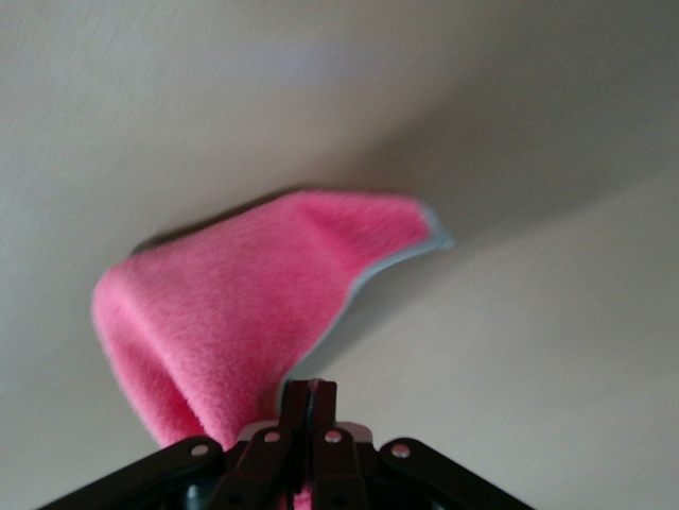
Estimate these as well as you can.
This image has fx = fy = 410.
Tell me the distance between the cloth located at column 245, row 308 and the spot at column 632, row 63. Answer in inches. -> about 7.3 inches
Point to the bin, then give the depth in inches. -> not in this picture
